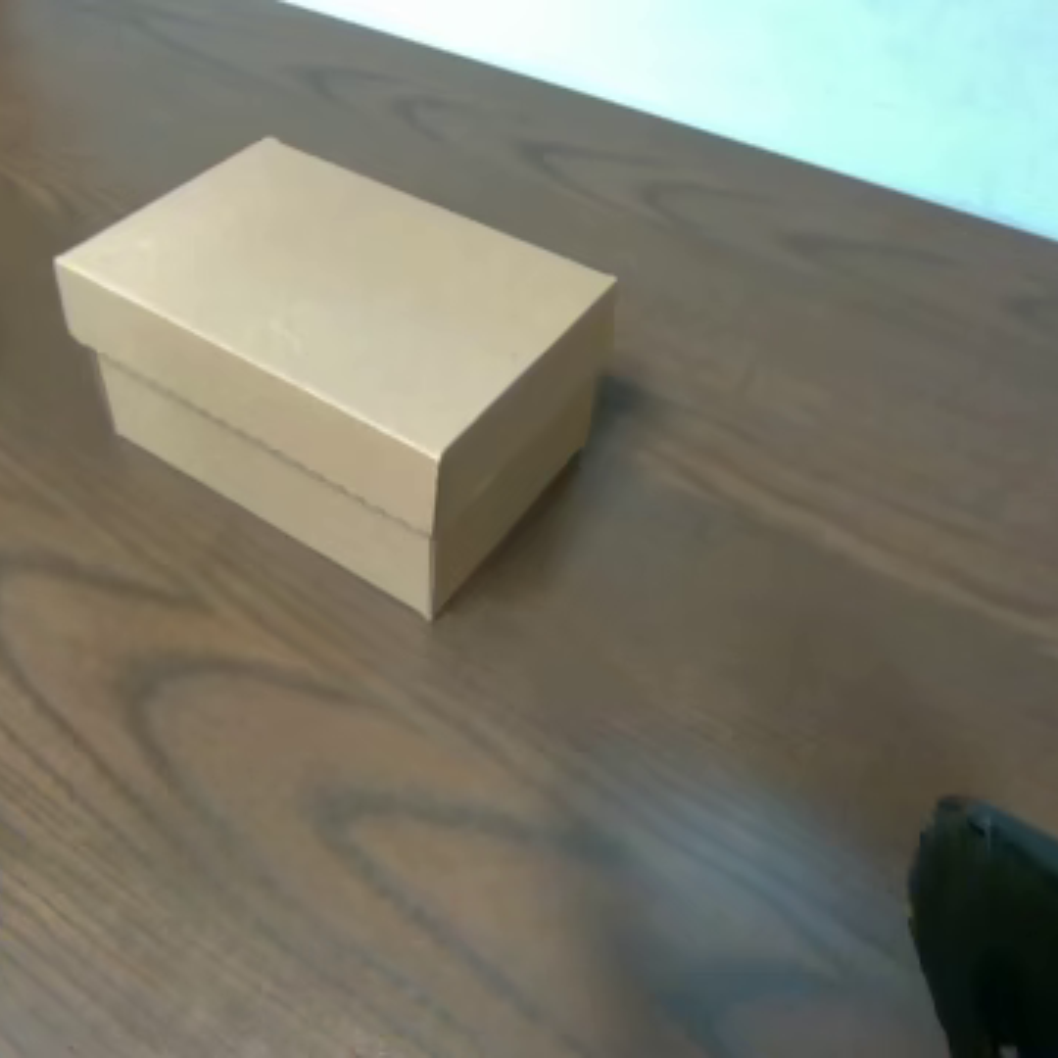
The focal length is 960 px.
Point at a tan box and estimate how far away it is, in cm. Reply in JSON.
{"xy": [348, 342], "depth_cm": 36.6}
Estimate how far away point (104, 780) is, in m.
0.356
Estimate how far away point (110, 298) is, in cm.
38.8
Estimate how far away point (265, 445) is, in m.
0.389
